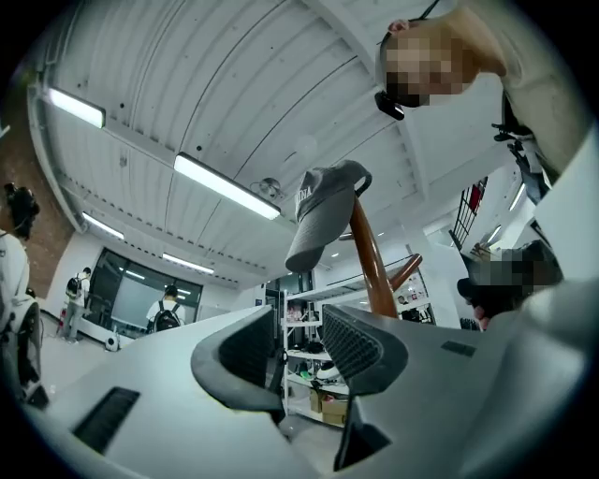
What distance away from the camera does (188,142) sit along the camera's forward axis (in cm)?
110.8

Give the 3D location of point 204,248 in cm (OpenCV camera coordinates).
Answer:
(-210.5, 22.4, 283.7)

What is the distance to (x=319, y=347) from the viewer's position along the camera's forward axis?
5.460ft

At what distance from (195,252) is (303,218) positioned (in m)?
3.404

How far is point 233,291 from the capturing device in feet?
15.538

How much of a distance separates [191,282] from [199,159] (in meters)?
4.285

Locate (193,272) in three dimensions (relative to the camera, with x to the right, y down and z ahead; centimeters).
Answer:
(-345.4, 113.1, 397.0)

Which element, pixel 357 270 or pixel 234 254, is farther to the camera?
pixel 357 270

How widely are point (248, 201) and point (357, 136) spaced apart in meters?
1.322

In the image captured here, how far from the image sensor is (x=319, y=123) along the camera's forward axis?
3.642 feet

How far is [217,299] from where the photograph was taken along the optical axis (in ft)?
13.759

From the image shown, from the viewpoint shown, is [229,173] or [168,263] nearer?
[229,173]

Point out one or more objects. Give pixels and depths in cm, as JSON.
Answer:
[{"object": "cap", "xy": [322, 210], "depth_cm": 19.2}]

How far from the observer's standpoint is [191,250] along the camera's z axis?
265.7cm

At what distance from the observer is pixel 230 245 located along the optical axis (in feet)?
9.024

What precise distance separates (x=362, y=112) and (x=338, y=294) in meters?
2.400

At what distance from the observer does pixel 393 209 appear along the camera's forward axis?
6.628ft

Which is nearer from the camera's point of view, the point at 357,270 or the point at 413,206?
the point at 413,206
